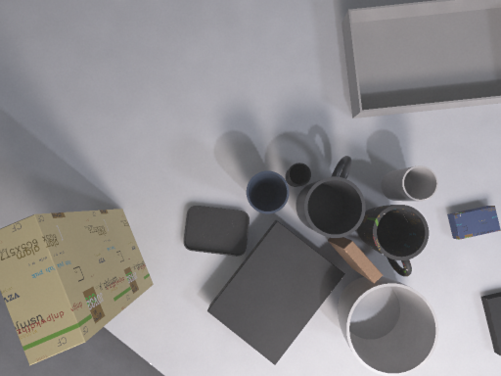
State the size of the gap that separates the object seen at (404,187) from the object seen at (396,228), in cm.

about 1.2 cm

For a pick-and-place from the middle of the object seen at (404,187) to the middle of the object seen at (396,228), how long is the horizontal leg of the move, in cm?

about 7.0 cm

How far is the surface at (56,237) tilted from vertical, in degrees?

about 0 degrees

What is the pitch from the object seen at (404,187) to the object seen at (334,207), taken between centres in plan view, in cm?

about 11.9 cm

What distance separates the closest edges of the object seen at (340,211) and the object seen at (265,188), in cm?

about 2.0 cm

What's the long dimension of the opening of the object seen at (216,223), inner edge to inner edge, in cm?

about 9.0 cm

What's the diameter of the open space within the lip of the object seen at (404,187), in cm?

about 4.2 cm

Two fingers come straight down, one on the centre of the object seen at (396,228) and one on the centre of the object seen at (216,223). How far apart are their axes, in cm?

about 23.9 cm

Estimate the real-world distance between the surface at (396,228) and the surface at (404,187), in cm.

about 8.6 cm

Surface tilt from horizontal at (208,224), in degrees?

about 0 degrees

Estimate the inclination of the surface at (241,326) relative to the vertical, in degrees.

about 90 degrees

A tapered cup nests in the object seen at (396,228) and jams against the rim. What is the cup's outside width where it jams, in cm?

about 6.1 cm

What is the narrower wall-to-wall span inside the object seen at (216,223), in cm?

about 6.4 cm

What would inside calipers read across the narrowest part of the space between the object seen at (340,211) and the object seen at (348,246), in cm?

about 0.8 cm

